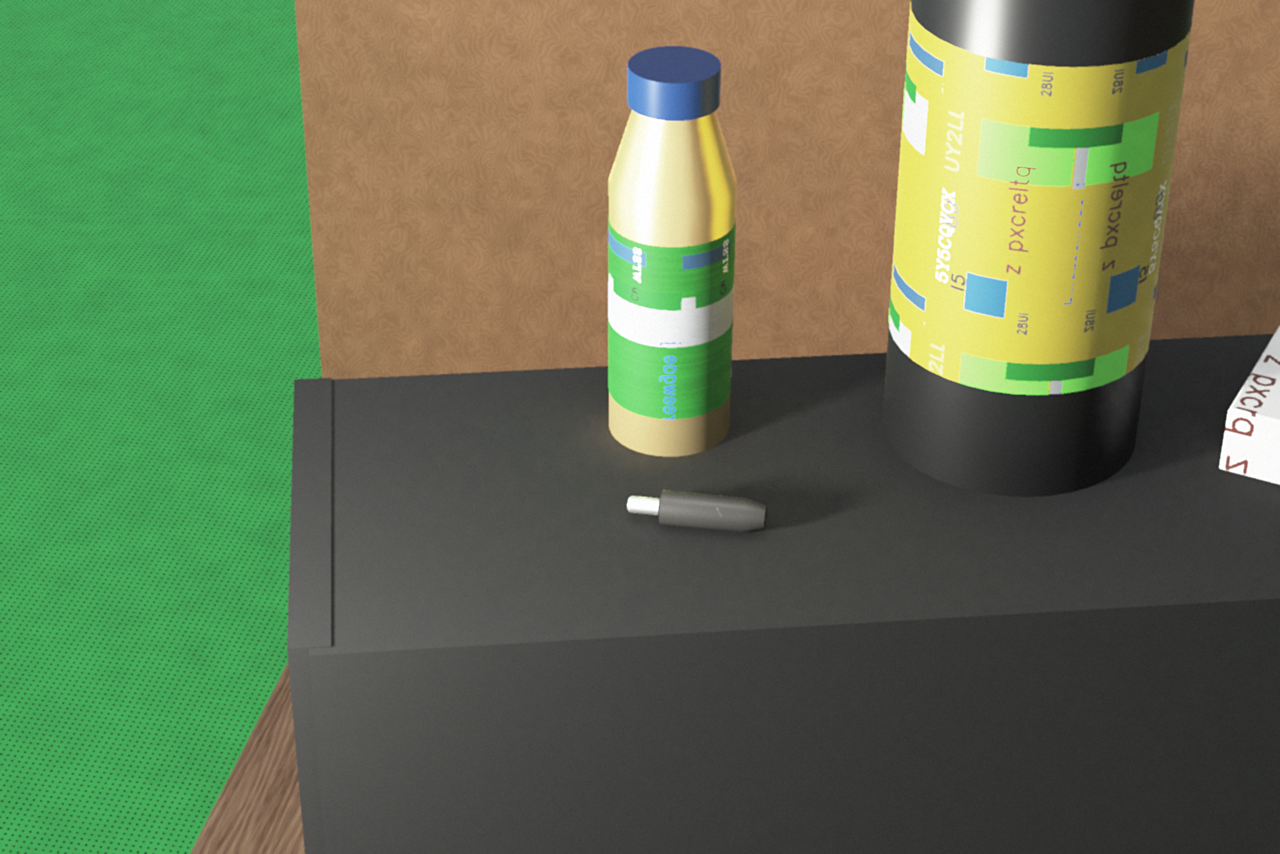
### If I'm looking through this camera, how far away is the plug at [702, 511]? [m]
0.794 meters.

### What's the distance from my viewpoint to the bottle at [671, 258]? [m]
0.798 meters.

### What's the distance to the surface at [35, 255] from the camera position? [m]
3.827 meters.

